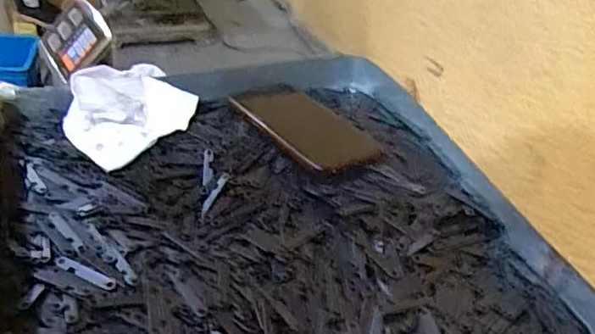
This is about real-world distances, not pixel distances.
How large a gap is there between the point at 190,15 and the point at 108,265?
2.520 meters

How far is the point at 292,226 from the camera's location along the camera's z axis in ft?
1.683

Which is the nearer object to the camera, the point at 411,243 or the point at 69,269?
the point at 69,269

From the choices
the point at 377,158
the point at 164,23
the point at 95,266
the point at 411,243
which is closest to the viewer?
the point at 95,266

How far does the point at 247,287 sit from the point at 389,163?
18.7 cm

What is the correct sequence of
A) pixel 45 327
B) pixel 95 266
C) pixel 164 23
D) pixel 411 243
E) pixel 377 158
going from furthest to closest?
pixel 164 23 > pixel 377 158 > pixel 411 243 > pixel 95 266 > pixel 45 327

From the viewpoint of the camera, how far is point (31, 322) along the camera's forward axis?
1.359 ft

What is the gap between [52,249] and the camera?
0.466 meters

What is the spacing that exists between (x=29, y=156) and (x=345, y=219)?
0.908ft

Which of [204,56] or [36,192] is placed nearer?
[36,192]

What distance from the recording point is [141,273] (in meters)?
0.455

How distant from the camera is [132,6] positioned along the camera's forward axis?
2693 millimetres

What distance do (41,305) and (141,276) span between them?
0.223 ft

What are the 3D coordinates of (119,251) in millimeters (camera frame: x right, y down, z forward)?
(-132, 63, 471)

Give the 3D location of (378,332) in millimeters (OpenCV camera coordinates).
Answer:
(55, 113, 435)

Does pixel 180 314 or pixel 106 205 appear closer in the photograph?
pixel 180 314

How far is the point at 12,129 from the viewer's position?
1.902ft

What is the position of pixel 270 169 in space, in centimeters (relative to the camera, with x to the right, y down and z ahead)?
(-2.4, 0.3, 56.3)

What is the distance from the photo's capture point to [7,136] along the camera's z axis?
561 millimetres

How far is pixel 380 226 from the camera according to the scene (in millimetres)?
516

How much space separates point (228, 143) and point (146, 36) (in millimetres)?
2342

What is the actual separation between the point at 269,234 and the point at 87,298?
146mm

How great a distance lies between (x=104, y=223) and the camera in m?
0.497
